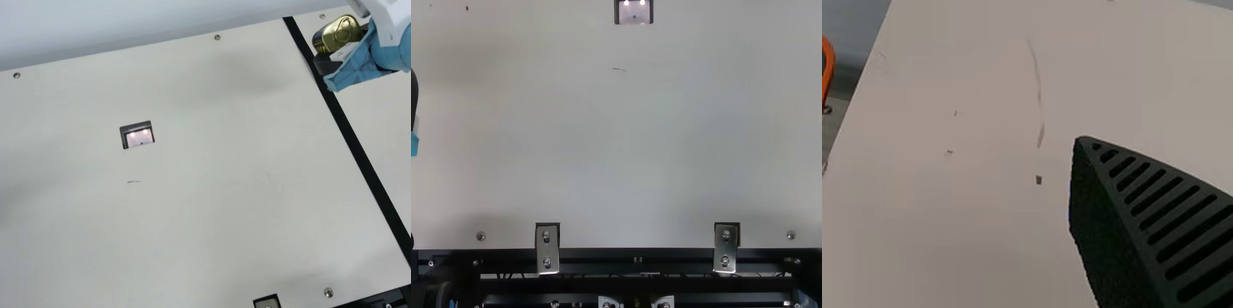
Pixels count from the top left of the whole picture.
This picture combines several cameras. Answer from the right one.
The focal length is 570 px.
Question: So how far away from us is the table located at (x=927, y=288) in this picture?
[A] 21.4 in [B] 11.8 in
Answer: B

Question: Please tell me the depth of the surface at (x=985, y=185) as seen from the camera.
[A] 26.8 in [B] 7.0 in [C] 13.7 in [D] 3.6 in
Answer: C

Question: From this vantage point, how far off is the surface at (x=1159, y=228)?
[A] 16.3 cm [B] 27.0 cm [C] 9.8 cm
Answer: C

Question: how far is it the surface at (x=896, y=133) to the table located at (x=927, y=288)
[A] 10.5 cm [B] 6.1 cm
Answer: A

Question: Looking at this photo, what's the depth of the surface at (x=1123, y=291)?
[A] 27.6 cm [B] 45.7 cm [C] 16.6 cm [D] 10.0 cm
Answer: D

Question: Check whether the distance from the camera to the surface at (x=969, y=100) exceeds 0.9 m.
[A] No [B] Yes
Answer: A

